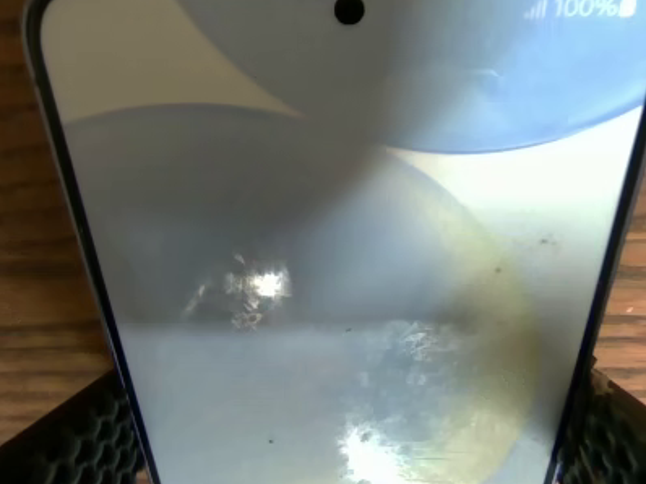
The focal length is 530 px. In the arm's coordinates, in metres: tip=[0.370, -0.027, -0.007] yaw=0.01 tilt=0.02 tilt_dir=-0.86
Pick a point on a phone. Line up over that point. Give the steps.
Phone: at (351, 125)
Going straight down, the gripper lands at: (330, 400)
Gap right in the image ≈ 0.003 m
Gap up in the image ≈ 0.054 m
Image right, in the arm's axes = (cos(yaw), sin(yaw)) = (cos(0.01), sin(0.01)) = (1.000, 0.010)
Image up, in the arm's axes = (-sin(yaw), cos(yaw)) = (-0.010, 1.000)
Move = gap right × image right + gap up × image up = 0.003 × (1.000, 0.010) + 0.054 × (-0.010, 1.000) = (0.002, 0.054) m
Goal = tip + move = (0.370, -0.027) + (0.002, 0.054) = (0.372, 0.027) m
Distance to move = √(0.002² + 0.054²) = 0.054 m
Lined up to begin with (within 0.02 m)? 0.054 ≥ 0.02, so no
